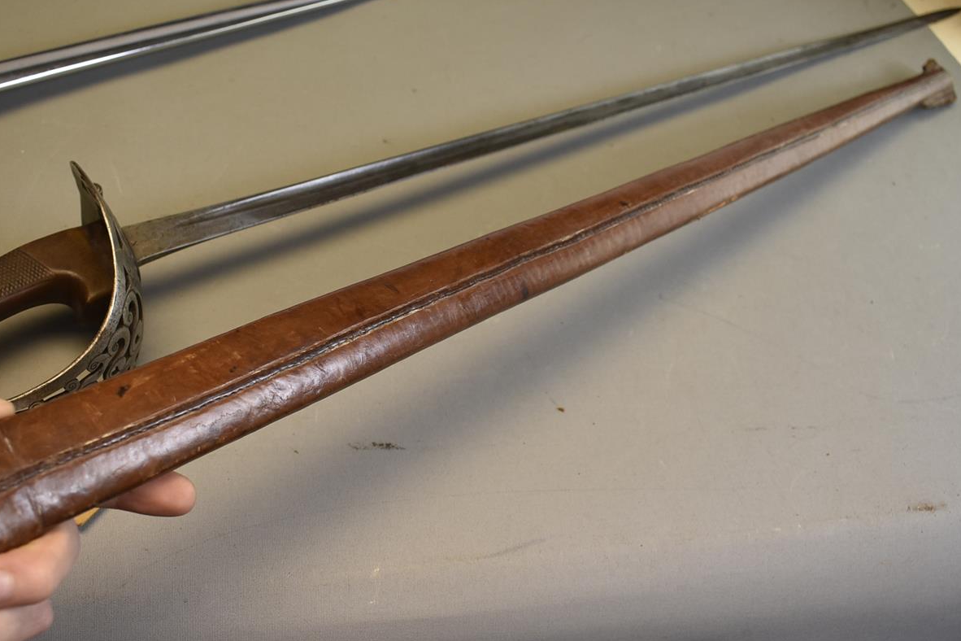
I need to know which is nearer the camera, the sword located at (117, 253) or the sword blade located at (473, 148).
The nearer one is the sword.
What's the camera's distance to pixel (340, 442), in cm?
It's 80.1 cm away.
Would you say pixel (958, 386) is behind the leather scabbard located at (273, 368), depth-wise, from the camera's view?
yes
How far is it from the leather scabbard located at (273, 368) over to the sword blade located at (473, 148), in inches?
Roughly 14.7 in in a straight line.
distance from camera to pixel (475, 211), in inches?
38.1 in, roughly.
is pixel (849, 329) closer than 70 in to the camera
yes
